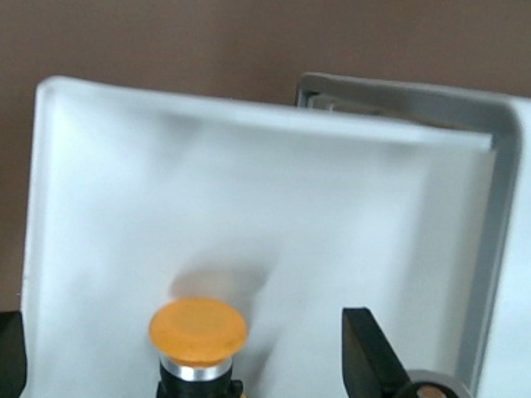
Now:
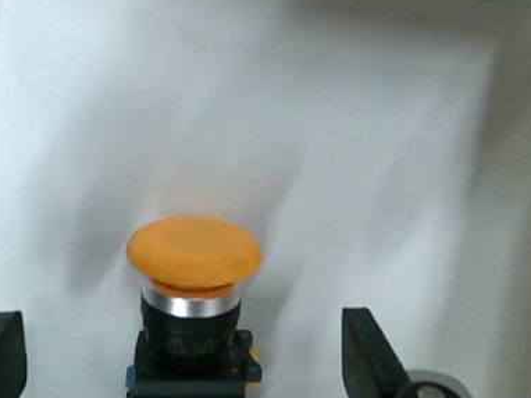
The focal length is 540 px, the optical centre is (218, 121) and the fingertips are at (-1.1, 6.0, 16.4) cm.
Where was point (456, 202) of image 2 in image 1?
[398, 279]
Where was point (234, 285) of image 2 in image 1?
[226, 359]
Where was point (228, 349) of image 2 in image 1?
[224, 397]
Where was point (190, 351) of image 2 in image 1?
out of view
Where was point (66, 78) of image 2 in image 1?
[103, 200]
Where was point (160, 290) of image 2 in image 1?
[173, 361]
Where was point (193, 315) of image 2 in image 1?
[197, 379]
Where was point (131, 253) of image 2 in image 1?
[152, 334]
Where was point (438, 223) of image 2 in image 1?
[385, 295]
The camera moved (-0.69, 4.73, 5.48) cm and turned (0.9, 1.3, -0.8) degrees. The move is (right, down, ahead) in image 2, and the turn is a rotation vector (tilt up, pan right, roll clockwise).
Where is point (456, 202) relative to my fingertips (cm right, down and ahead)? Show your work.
Same point in image 1: (398, 279)
Lens distortion: small
Corrected for the turn = (398, 279) rotated by (-0.9, -1.3, 0.8) degrees = (383, 289)
Parallax in y = 289 - 202 = 87 px
Pixels from centre = 289 - 121 = 168 px
Depth = (focal length * move down - pixels from centre * move ahead) / parallax = (540 * 4.73 - 168 * 5.48) / 87 = (2554.2 - 920.64) / 87 = 1633.56 / 87 = 18.8 cm
Right of the camera = (x - centre x) * depth / focal length = (456 - 218) * 18.8 / 540 = 8.3 cm
Down from the camera = (y - centre y) * depth / focal length = (202 - 121) * 18.8 / 540 = 2.8 cm
From the fingertips = (right, down, depth) - fingertips = (8.3, 2.8, 18.8) - (-1.1, 6.0, 16.4) = (9.4, -3.2, 2.4) cm
If I closed now, would that point be between the fingertips? no
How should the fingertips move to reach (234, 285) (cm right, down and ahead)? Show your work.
Same point in image 1: (226, 359)
Lens distortion: small
Corrected for the turn = (226, 359) rotated by (-0.9, -1.3, 0.8) degrees = (210, 369)
Parallax in y = 369 - 285 = 84 px
Pixels from centre = 369 - 121 = 248 px
Depth = (focal length * move down - pixels from centre * move ahead) / parallax = (540 * 4.73 - 248 * 5.48) / 84 = (2554.2 - 1359.04) / 84 = 1195.16 / 84 = 14.2 cm
Right of the camera = (x - centre x) * depth / focal length = (234 - 218) * 14.2 / 540 = 0.4 cm
Down from the camera = (y - centre y) * depth / focal length = (285 - 121) * 14.2 / 540 = 4.3 cm
From the fingertips = (right, down, depth) - fingertips = (0.4, 4.3, 14.2) - (-1.1, 6.0, 16.4) = (1.5, -1.7, -2.2) cm
If I closed now, would that point be between the fingertips? no
